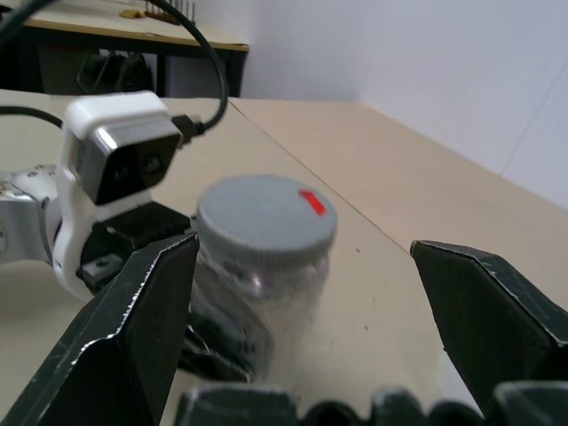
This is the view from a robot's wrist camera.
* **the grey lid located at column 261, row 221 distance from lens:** 11.5 centimeters
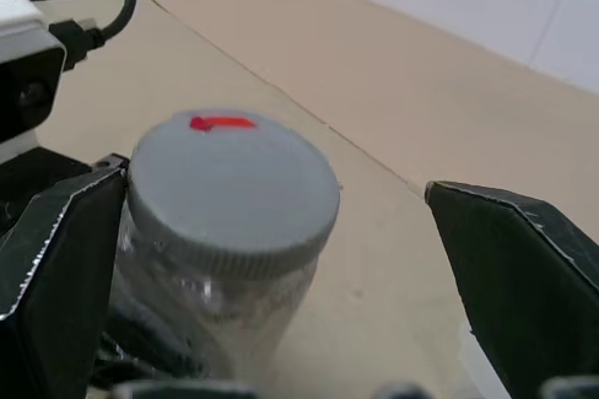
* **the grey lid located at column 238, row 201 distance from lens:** 10.1 centimeters
